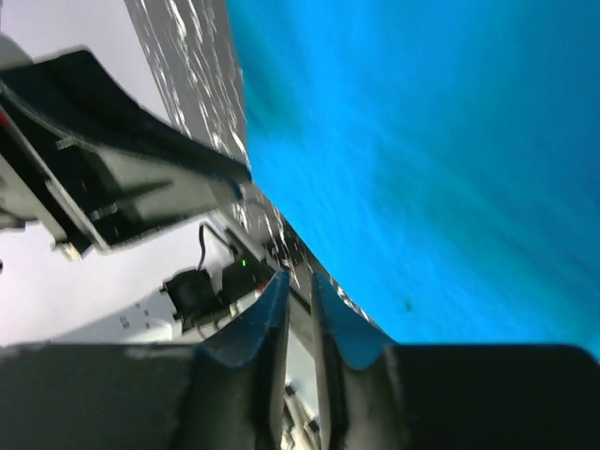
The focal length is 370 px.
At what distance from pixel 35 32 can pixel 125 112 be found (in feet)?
1.617

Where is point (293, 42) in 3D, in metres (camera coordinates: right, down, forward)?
(-0.005, -0.098, 0.192)

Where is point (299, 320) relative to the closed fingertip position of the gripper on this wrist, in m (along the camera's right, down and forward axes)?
(-0.004, 0.113, 0.385)

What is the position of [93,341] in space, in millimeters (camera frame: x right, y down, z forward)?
(-268, 143, 463)

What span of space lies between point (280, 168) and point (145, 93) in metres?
0.518

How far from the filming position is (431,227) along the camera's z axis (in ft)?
0.527

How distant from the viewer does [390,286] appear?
20.5 cm

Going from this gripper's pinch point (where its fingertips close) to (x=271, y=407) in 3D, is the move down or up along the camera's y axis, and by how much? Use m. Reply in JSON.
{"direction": "down", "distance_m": 0.018}

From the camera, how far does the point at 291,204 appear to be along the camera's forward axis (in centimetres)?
27.7

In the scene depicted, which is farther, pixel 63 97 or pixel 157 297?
pixel 157 297

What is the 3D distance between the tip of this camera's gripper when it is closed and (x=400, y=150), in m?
0.070

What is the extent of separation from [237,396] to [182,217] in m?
0.171

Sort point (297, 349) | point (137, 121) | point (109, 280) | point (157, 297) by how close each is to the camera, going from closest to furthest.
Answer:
point (137, 121)
point (157, 297)
point (297, 349)
point (109, 280)

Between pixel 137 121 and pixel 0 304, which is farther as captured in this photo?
pixel 0 304

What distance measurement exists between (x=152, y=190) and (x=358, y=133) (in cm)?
11.3

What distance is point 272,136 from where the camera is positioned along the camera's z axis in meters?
0.256

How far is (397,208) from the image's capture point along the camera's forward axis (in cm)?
17.5

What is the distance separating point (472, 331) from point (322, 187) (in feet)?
0.378

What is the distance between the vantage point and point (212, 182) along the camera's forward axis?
19.4 centimetres

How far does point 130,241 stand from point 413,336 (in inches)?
6.69

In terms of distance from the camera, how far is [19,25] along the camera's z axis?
52.5 cm

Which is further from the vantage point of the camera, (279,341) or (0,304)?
(0,304)

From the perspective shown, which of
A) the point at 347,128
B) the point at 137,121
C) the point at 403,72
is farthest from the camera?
the point at 137,121

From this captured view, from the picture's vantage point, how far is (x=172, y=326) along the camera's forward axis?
1.692 feet

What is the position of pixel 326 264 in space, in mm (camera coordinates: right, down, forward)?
(17, 26, 269)

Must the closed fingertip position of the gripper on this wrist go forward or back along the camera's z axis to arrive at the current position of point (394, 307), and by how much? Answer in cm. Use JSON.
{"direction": "forward", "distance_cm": 6.3}

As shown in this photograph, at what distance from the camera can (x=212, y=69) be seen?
36.7 cm
